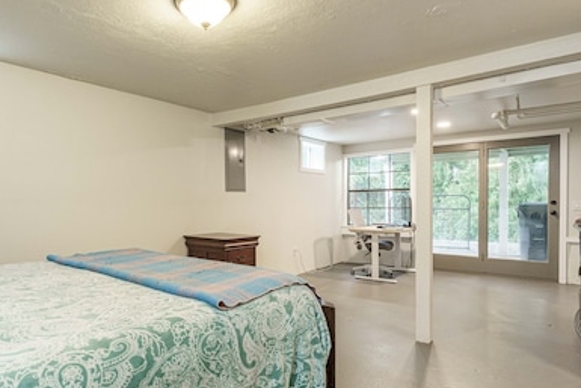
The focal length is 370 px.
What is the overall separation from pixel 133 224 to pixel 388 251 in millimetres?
4644

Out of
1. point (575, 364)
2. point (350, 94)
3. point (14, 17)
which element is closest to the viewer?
point (14, 17)

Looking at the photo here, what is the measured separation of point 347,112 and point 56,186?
9.59 feet

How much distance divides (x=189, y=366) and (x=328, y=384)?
1.03 meters

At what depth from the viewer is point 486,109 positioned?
4.96 m

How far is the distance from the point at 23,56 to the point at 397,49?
2.81 metres

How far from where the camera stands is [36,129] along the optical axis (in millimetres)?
2859

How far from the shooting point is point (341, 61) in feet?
10.3

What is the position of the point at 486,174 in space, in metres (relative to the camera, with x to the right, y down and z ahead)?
(2.94, -0.28, 6.44)

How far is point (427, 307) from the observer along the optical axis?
3310 mm

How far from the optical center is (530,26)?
9.08 ft

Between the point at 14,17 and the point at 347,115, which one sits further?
the point at 347,115

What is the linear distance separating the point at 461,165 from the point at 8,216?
253 inches

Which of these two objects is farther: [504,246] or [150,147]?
[504,246]

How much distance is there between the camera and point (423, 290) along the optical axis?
3.33m

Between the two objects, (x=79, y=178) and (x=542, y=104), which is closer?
(x=79, y=178)

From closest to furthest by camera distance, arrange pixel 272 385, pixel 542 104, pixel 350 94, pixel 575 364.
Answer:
pixel 272 385
pixel 575 364
pixel 350 94
pixel 542 104

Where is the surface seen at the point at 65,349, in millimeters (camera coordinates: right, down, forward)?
(-641, 443, 952)

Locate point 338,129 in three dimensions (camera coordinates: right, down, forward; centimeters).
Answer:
(64, -95, 581)

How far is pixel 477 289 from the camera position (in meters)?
5.38

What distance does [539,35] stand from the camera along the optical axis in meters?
2.94

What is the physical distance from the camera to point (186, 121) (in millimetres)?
4278

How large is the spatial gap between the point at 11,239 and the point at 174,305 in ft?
7.14
